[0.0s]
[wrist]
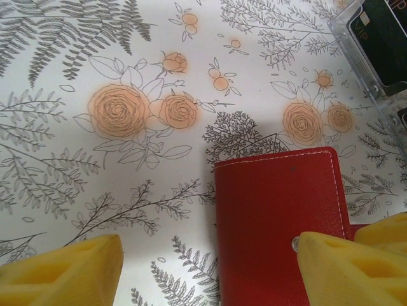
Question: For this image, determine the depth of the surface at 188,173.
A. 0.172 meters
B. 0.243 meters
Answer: A

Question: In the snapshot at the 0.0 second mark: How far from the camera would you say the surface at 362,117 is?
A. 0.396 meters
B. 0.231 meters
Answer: B

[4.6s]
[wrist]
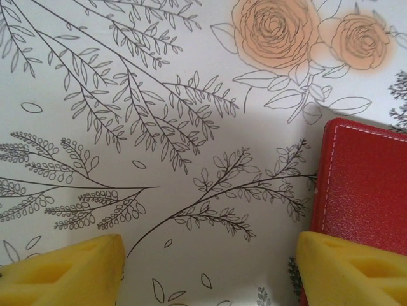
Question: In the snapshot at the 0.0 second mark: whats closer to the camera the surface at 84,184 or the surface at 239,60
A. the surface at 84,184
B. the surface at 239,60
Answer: A

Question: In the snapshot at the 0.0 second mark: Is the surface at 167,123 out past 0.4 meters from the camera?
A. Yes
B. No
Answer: B

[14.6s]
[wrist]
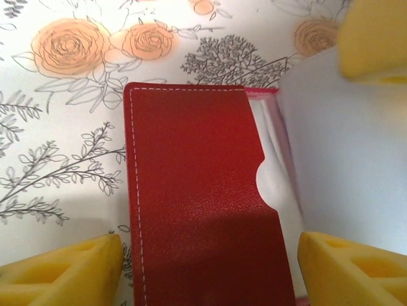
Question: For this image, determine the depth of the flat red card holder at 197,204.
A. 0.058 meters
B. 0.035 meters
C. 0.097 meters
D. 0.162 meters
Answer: C

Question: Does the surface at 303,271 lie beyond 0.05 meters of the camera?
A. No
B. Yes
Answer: B

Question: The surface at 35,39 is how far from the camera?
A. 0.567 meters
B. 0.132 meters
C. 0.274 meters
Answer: B

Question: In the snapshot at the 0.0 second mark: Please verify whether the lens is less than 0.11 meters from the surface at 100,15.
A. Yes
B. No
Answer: B

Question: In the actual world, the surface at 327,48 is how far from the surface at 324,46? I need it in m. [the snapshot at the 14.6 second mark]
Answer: 0.003 meters

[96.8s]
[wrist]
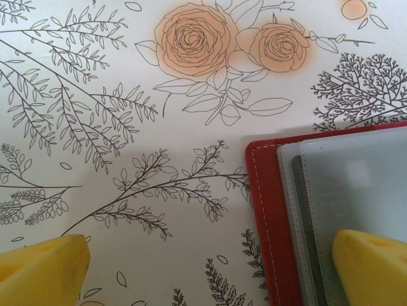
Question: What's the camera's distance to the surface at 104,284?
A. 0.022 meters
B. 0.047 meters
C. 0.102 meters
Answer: C

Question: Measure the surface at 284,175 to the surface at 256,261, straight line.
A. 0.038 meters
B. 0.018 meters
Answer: A

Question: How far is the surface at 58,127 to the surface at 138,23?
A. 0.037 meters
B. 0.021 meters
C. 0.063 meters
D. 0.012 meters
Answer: C

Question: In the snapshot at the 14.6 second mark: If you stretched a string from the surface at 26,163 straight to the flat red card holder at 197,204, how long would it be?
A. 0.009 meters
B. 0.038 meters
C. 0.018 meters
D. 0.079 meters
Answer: D

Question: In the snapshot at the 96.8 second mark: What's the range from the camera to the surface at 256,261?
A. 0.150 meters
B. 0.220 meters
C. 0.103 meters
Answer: C

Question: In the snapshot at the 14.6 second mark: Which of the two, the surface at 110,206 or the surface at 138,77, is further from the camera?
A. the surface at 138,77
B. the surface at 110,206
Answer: A

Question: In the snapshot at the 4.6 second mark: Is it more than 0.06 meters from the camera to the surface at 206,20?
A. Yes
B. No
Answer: A

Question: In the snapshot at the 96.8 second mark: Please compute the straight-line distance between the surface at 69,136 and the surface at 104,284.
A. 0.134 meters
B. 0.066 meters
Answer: B

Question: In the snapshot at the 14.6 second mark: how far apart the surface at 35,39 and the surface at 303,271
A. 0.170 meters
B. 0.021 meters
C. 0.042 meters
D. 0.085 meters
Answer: A

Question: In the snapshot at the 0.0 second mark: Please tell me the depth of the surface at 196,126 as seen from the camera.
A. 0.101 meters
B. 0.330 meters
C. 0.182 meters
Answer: C

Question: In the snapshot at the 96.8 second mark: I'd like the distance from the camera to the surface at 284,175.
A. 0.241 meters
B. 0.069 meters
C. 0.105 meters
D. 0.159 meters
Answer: C

